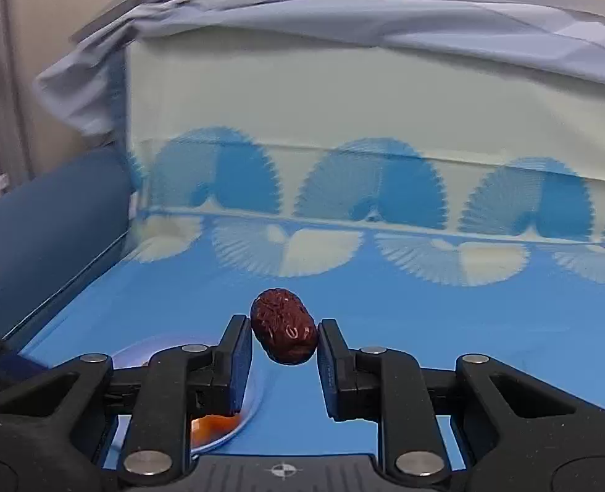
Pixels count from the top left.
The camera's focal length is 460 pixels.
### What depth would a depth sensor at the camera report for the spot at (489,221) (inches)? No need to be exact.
Roughly 32 inches.

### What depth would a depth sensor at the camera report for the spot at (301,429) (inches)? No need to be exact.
Roughly 18 inches.

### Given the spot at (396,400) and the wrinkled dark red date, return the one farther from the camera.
The wrinkled dark red date.

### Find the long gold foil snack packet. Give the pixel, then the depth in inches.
No long gold foil snack packet in view.

